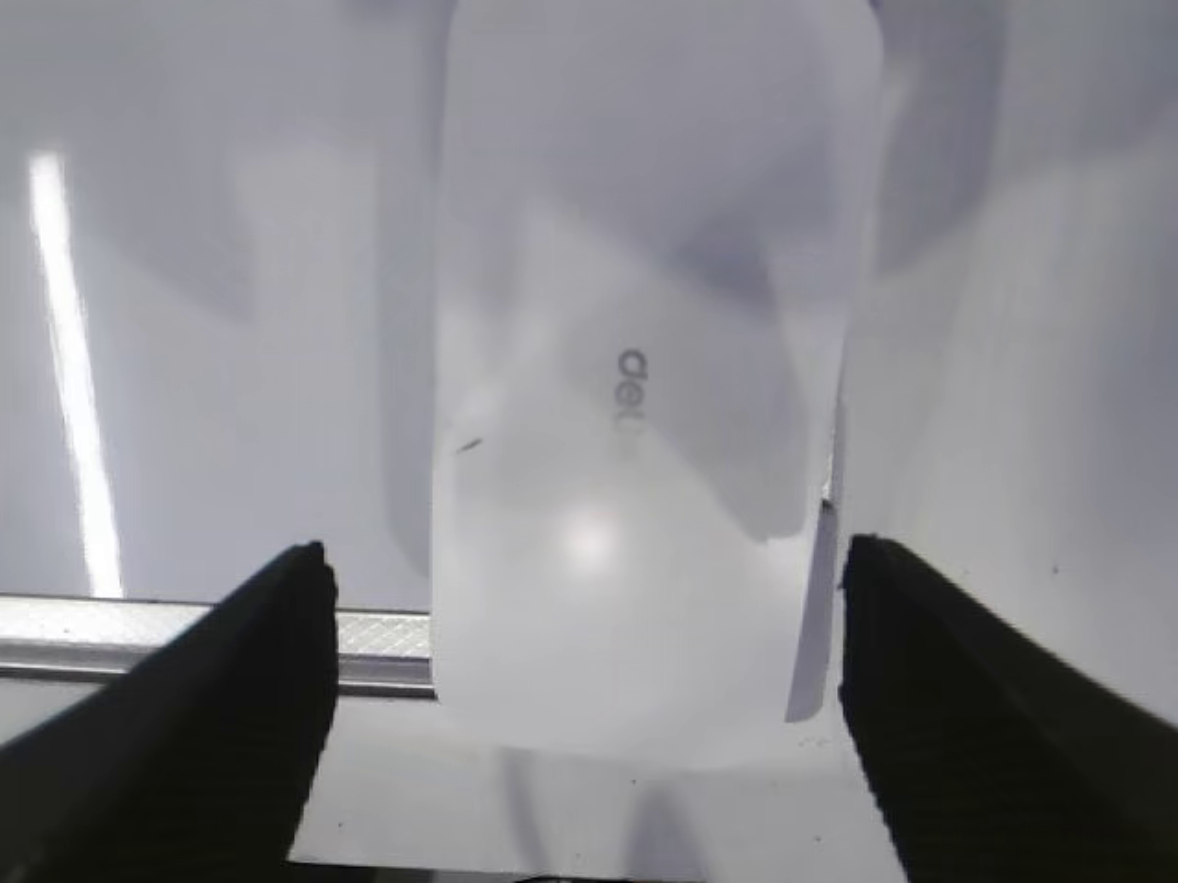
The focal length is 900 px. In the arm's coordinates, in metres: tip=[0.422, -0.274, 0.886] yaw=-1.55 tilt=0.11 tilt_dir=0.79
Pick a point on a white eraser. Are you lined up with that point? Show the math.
White eraser: at (646, 366)
Where the gripper would land: (593, 517)
Offset right in the image ~ 0.008 m
Offset up in the image ~ 0.025 m
Image right, in the arm's axes = (cos(yaw), sin(yaw)) = (cos(-1.55), sin(-1.55)) = (0.021, -1.000)
Image up, in the arm's axes = (-sin(yaw), cos(yaw)) = (1.000, 0.021)
Move = offset right * image right + offset up * image up = 0.008 * (0.021, -1.000) + 0.025 * (1.000, 0.021) = (0.025, -0.007) m
New position = tip + move = (0.422, -0.274) + (0.025, -0.007) = (0.447, -0.281) m
Length of the move = sqrt(0.025**2 + (-0.007)**2) = 0.026 m
Lined up (within 0.02 m)? 0.026 >= 0.02, so no
